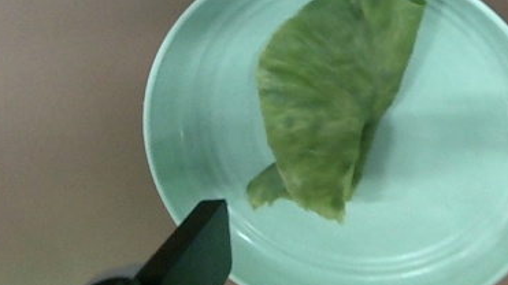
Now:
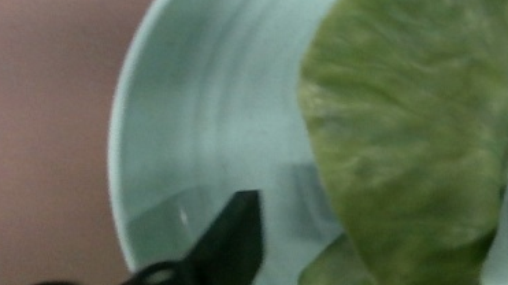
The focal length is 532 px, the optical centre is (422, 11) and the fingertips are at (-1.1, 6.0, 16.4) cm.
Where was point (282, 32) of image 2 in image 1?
[251, 37]
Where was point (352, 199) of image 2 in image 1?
[279, 137]
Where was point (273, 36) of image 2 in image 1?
[245, 39]
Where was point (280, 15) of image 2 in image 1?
[250, 27]
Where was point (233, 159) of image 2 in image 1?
[216, 107]
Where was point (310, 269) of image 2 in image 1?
[254, 180]
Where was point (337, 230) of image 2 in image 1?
[272, 159]
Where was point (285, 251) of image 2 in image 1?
[241, 167]
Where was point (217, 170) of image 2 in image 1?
[205, 112]
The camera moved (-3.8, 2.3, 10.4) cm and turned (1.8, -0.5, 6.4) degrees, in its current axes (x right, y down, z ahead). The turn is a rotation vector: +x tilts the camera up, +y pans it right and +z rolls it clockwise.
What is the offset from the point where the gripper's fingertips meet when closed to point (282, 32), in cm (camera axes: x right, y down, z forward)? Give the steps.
Match in image 1: (251, 37)
Lens distortion: small
Corrected for the turn = (251, 37) rotated by (-1.8, 0.5, -6.4) degrees = (261, 72)
Shift in y = 72 - 32 = 40 px
Pixels from centre = 72 - 11 = 61 px
Depth = (focal length * move down - pixels from centre * move ahead) / shift = (532 * 2.3 - 61 * 10.4) / 40 = (1223.6 - 634.4) / 40 = 589.2 / 40 = 14.7 cm
Right of the camera = (x - centre x) * depth / focal length = (282 - 422) * 14.7 / 532 = -3.9 cm
Down from the camera = (y - centre y) * depth / focal length = (32 - 11) * 14.7 / 532 = 0.6 cm
Offset = (right, down, depth) - fingertips = (-3.9, 0.6, 14.7) - (-1.1, 6.0, 16.4) = (-2.8, -5.4, -1.7) cm
If I closed now, would that point be between the fingertips? no
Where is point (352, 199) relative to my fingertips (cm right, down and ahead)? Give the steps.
Match in image 1: (279, 137)
Lens distortion: small
Corrected for the turn = (279, 137) rotated by (-1.8, 0.5, -6.4) degrees = (299, 170)
Shift in x = 299 - 352 = -53 px
Pixels from centre = 299 - 422 = -123 px
Depth = (focal length * move right - pixels from centre * move ahead) / shift = (532 * (-3.8) - (-123) * 10.4) / (-53) = (-2021.6 - (-1279.2)) / (-53) = -742.4 / (-53) = 14.0 cm
Right of the camera = (x - centre x) * depth / focal length = (352 - 422) * 14.0 / 532 = -1.8 cm
Down from the camera = (y - centre y) * depth / focal length = (199 - 11) * 14.0 / 532 = 4.9 cm
Offset = (right, down, depth) - fingertips = (-1.8, 4.9, 14.0) - (-1.1, 6.0, 16.4) = (-0.7, -1.1, -2.4) cm
If I closed now, would that point be between the fingertips? maybe
